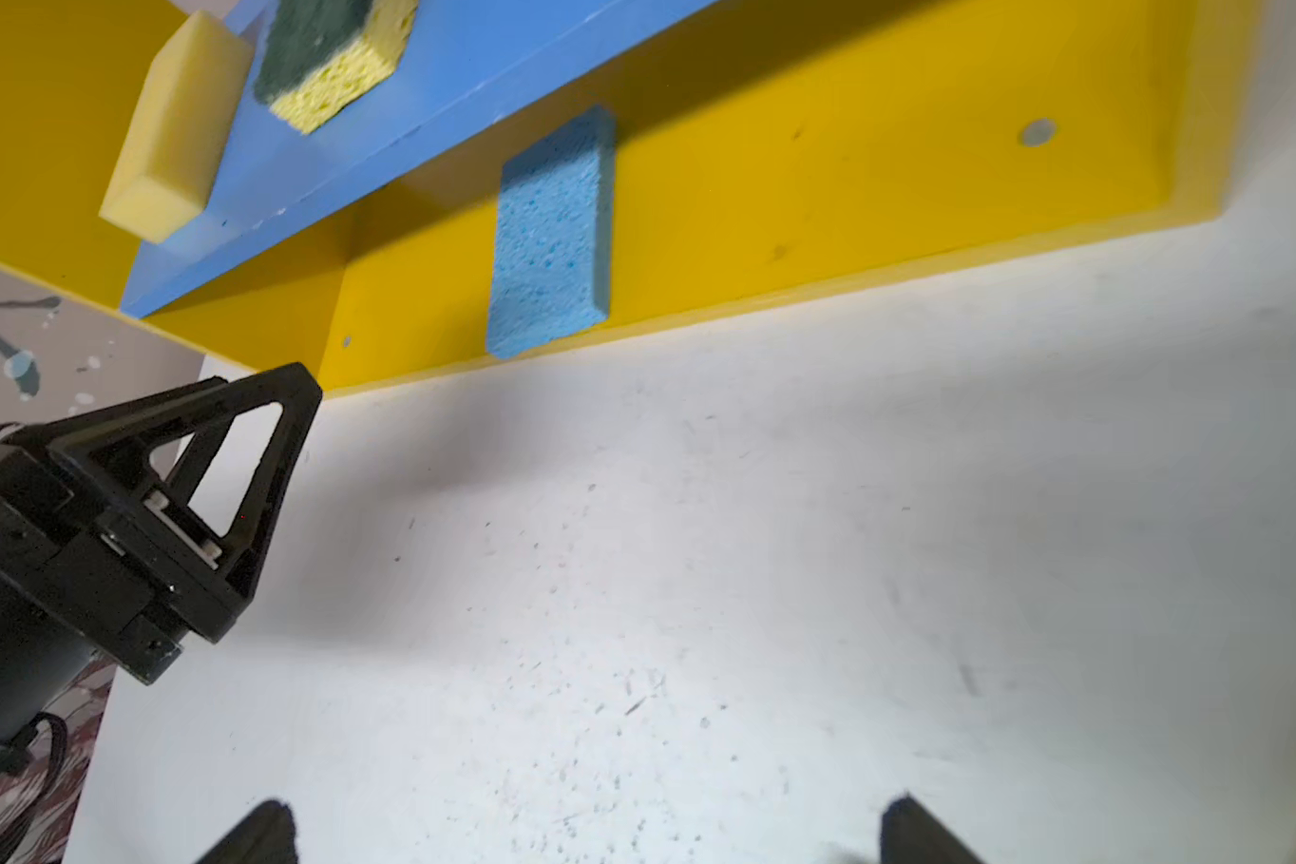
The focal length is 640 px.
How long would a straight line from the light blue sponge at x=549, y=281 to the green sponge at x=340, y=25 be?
About 14.1 cm
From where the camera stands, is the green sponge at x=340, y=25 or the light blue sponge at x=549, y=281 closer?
The green sponge
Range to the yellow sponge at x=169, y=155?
About 31.9 cm
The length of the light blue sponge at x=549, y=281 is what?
About 11.9 cm
